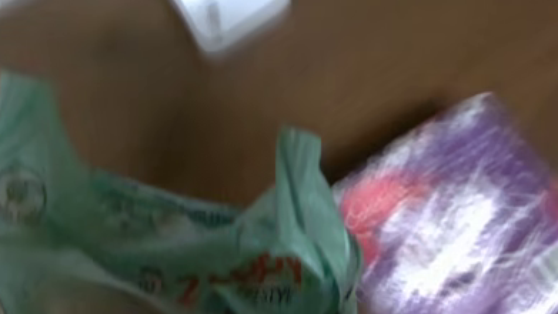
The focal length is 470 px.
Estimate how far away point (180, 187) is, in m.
0.341
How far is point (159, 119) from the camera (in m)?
0.361
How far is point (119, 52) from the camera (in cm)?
38.6
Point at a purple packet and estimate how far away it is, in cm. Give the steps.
Location: (485, 249)
Opposite edges: (369, 310), (550, 170)
Size in pixels = sqrt((550 - 369)^2 + (310 - 170)^2) = 229 px
Actual size ≈ 13.2 cm
Distance = focal length * actual size / size in pixels = 470 * 13.2 / 229 = 27.1 cm
